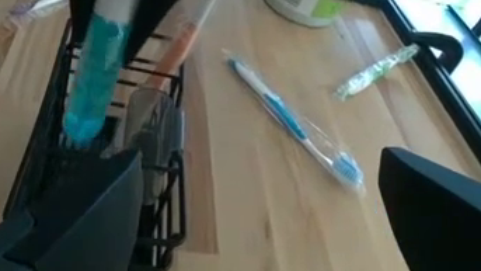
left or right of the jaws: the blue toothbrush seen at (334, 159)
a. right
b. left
a.
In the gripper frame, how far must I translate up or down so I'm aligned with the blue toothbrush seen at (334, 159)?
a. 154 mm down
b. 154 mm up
a.
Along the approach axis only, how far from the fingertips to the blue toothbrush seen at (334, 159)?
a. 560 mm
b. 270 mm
b.
